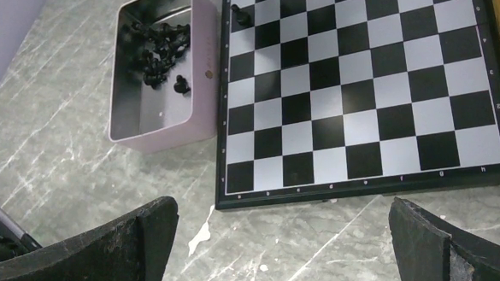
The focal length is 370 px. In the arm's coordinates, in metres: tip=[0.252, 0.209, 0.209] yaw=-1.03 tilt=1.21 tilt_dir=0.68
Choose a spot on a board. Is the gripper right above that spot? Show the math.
Board: at (366, 108)
Where the gripper would land: (373, 245)
Error right in the picture: about 0.005 m
Error up in the picture: about 0.124 m
Picture right, in the arm's axes = (cos(yaw), sin(yaw)) = (cos(-1.03), sin(-1.03)) = (0.515, -0.857)
Picture up, in the arm's axes = (-sin(yaw), cos(yaw)) = (0.857, 0.515)
Move = error right * picture right + error up * picture up = 0.005 * (0.515, -0.857) + 0.124 * (0.857, 0.515) = (0.109, 0.060) m
Target = tip + move = (0.252, 0.209) + (0.109, 0.060) = (0.361, 0.269) m
Distance to move = sqrt(0.109^2 + 0.060^2) = 0.124 m
Lined up (within 0.02 m)? 0.124 >= 0.02, so no
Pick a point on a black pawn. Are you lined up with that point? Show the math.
Black pawn: at (243, 18)
Where the gripper would land: (373, 245)
Error right in the picture: about -0.128 m
Error up in the picture: about 0.259 m
Picture right, in the arm's axes = (cos(yaw), sin(yaw)) = (cos(-1.03), sin(-1.03)) = (0.515, -0.857)
Picture up, in the arm's axes = (-sin(yaw), cos(yaw)) = (0.857, 0.515)
Move = error right * picture right + error up * picture up = -0.128 * (0.515, -0.857) + 0.259 * (0.857, 0.515) = (0.156, 0.243) m
Target = tip + move = (0.252, 0.209) + (0.156, 0.243) = (0.408, 0.452) m
Distance to move = sqrt(0.156^2 + 0.243^2) = 0.289 m
Lined up (within 0.02 m)? 0.289 >= 0.02, so no
